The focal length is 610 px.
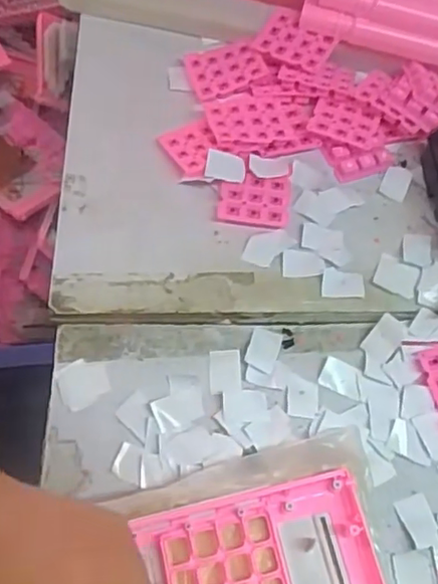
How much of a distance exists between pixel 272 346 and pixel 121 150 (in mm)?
191

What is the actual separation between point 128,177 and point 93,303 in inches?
4.07

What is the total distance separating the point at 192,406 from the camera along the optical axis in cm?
38.4

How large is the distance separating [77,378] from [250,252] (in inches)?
5.52

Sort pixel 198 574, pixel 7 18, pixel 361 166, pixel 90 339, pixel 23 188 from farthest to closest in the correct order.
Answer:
pixel 7 18, pixel 23 188, pixel 361 166, pixel 90 339, pixel 198 574

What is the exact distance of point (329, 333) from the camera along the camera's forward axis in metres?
0.413

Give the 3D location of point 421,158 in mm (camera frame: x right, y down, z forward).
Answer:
(159, -105, 472)

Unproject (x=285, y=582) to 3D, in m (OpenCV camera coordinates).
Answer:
(0.034, 0.149, 0.314)

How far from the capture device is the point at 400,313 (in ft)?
1.345

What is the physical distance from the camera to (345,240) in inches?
17.06

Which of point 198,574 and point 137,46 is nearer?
point 198,574

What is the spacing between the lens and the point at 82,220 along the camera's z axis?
432mm

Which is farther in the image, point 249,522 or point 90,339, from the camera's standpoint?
point 90,339

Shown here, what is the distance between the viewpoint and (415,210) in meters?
0.452

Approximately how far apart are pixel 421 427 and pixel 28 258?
1.667 feet

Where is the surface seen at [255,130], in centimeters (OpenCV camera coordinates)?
(2.8, -12.1, 45.4)

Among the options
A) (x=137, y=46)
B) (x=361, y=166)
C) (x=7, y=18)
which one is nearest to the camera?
(x=361, y=166)

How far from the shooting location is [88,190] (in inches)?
17.47

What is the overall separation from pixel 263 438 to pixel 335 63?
1.032ft

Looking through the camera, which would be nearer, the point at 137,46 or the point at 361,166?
the point at 361,166

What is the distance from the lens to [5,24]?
848mm

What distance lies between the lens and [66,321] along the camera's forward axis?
40.3 cm

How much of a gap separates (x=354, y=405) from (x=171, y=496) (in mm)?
132
